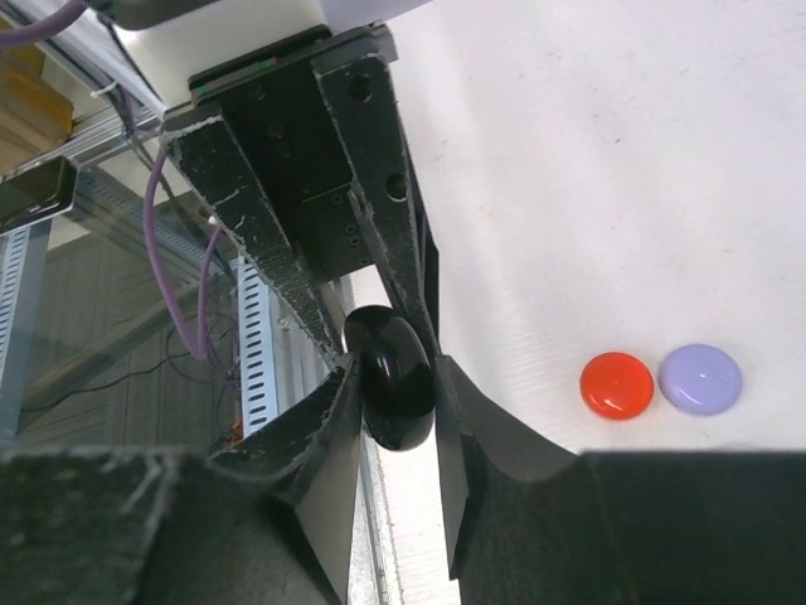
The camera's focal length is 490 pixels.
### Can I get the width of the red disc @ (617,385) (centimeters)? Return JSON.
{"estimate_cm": 4.8}

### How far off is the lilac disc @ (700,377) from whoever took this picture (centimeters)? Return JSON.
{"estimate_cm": 32.8}

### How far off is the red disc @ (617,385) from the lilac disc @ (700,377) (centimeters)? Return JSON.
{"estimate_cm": 5.3}

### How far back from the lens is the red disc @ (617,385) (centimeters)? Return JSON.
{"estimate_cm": 34.4}

